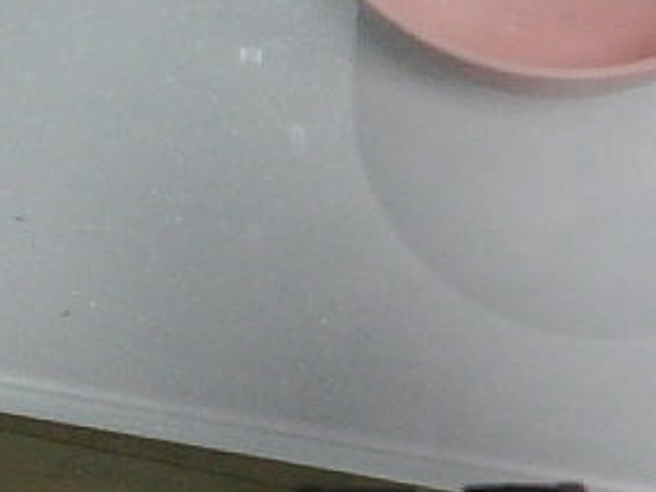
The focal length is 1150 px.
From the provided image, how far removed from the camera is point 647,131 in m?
0.306

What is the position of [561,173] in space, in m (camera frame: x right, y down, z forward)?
(0.063, -0.020, 0.305)

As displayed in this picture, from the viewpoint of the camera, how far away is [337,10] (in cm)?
32.3

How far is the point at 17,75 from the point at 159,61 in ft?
0.128

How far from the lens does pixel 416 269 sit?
302mm

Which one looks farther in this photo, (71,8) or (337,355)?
(71,8)

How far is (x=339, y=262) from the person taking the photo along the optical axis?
30.5 cm

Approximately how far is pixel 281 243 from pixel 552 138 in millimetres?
78

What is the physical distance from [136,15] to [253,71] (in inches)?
1.46

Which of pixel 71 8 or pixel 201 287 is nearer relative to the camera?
pixel 201 287

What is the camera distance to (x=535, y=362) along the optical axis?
0.963ft

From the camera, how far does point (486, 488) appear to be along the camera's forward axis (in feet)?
0.355

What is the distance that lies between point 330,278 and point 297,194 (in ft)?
0.082

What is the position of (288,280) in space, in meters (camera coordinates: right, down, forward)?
(-0.010, 0.009, 0.304)

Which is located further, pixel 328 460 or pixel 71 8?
pixel 71 8

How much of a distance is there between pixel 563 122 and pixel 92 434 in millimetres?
150

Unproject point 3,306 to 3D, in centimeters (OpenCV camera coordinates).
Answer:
(-8.4, 1.6, 30.9)

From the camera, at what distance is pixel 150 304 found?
0.306 meters

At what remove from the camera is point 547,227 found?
0.991 feet

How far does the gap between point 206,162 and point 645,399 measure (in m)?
0.132

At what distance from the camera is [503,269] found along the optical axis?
11.83 inches
